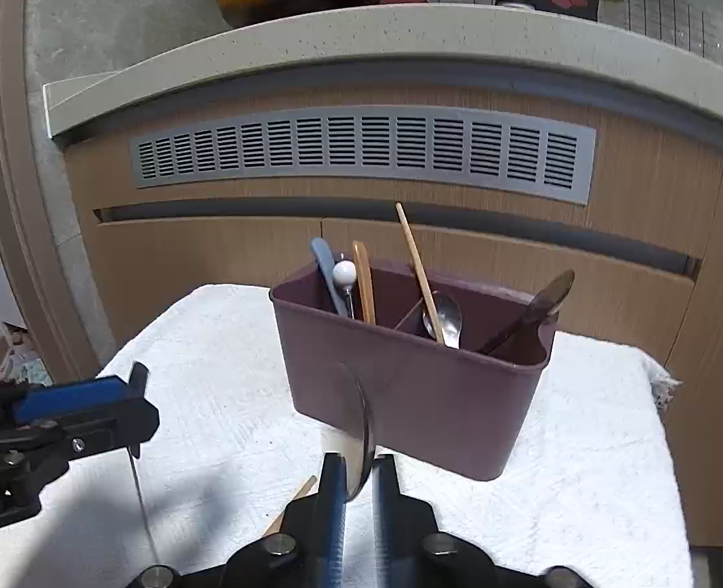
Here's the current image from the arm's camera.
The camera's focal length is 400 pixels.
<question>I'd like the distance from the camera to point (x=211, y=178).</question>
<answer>It's about 47.9 cm away.</answer>
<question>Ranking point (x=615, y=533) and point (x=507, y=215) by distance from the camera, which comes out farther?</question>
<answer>Point (x=507, y=215), it's more distant.</answer>
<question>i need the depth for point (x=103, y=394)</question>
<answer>It's 15.1 cm away.</answer>
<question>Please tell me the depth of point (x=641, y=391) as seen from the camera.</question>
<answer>31.5 cm.</answer>
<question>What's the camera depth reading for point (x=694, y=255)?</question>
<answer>32.0 cm, roughly.</answer>
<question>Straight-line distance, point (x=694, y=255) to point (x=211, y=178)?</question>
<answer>Somewhere around 57.5 cm.</answer>
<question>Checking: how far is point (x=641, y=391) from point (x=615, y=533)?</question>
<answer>Roughly 17.5 cm in a straight line.</answer>
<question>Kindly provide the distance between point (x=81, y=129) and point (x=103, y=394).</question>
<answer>Approximately 60.1 cm.</answer>
